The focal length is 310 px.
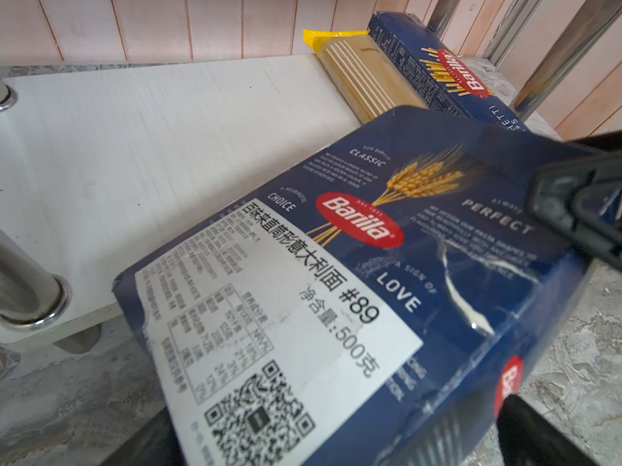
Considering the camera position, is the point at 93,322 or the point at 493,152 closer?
the point at 493,152

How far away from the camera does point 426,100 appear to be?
1.177 ft

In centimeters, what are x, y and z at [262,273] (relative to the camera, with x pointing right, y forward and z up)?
(-1.8, 12.1, -1.4)

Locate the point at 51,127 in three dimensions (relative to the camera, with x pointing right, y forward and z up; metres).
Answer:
(-0.184, 0.248, 0.071)

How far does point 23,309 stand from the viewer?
17.2 centimetres

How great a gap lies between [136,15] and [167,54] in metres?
0.051

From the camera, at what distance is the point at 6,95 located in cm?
25.1

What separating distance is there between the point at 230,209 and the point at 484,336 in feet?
0.419

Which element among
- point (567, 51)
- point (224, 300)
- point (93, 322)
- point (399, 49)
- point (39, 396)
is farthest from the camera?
point (399, 49)

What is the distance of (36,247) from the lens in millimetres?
204

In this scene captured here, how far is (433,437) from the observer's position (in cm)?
7.9

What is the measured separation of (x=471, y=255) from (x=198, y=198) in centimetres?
19.7

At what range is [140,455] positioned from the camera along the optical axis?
76mm

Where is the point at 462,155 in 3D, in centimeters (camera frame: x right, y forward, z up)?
(7.9, 15.6, 3.8)

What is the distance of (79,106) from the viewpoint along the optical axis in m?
0.263

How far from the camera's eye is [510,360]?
0.300 ft

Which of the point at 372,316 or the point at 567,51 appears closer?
the point at 372,316

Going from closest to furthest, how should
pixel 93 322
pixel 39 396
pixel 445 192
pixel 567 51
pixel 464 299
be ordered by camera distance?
1. pixel 464 299
2. pixel 445 192
3. pixel 93 322
4. pixel 39 396
5. pixel 567 51

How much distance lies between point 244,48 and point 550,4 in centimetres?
59.0

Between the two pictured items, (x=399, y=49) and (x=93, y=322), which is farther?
(x=399, y=49)

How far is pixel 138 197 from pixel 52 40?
29.0 cm

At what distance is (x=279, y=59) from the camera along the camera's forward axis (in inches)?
13.92

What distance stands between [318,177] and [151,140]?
6.28 inches
